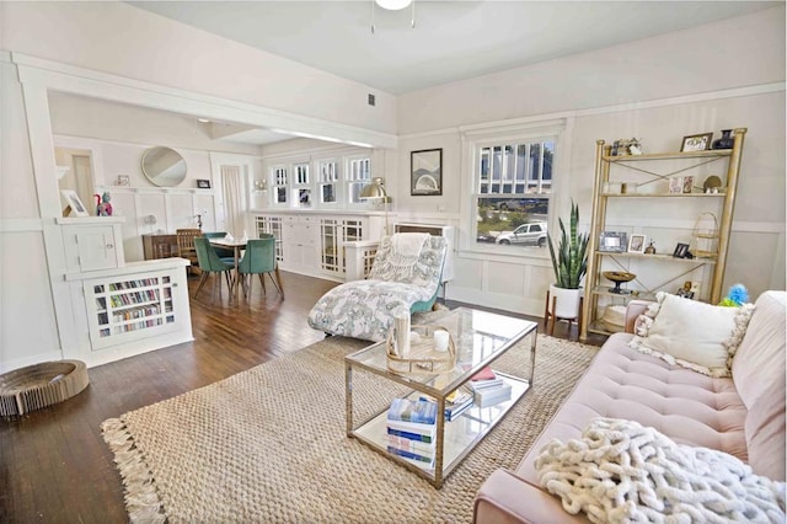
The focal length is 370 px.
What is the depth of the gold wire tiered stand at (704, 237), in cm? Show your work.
Endpoints: (707, 211), (702, 258)
Actual size ≈ 38.3 cm
Size in the image = √((707 - 702)² + (258 - 211)²) = 47 px
Distance from the camera = focal length · actual size / size in the image = 370 · 38.3 / 47 = 301.5 cm
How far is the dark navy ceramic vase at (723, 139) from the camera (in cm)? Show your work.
Endpoints: (712, 142), (734, 142)
Actual size ≈ 16.0 cm
Size in the image = 734 - 712 = 22 px
Distance from the camera = focal length · actual size / size in the image = 370 · 16.0 / 22 = 269.1 cm
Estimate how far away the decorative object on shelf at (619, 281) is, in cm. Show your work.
Endpoints: (602, 275), (636, 276)
Actual size ≈ 30.1 cm
Size in the image = √((636 - 602)² + (276 - 275)²) = 34 px
Distance from the camera = focal length · actual size / size in the image = 370 · 30.1 / 34 = 327.6 cm
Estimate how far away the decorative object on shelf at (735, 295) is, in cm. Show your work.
Endpoints: (720, 301), (748, 301)
Actual size ≈ 18.6 cm
Size in the image = 748 - 720 = 28 px
Distance from the camera = focal length · actual size / size in the image = 370 · 18.6 / 28 = 245.8 cm
